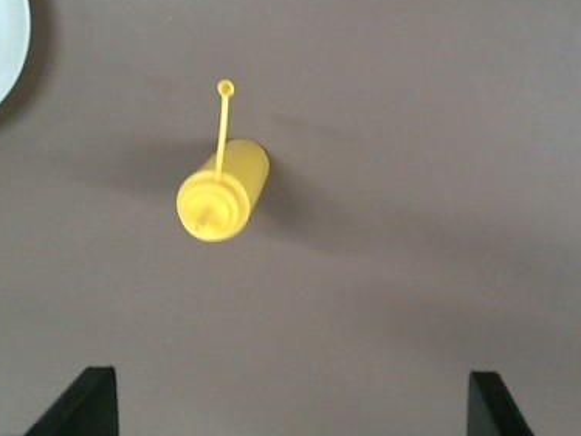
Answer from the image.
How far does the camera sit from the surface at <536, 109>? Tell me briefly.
The camera is separated from the surface at <536, 109> by 50 centimetres.
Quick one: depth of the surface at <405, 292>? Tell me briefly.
The surface at <405, 292> is at a depth of 55 centimetres.
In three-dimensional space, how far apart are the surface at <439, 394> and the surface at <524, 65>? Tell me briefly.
The 3D distance between the surface at <439, 394> and the surface at <524, 65> comes to 32 centimetres.
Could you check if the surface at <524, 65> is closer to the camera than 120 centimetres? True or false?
True
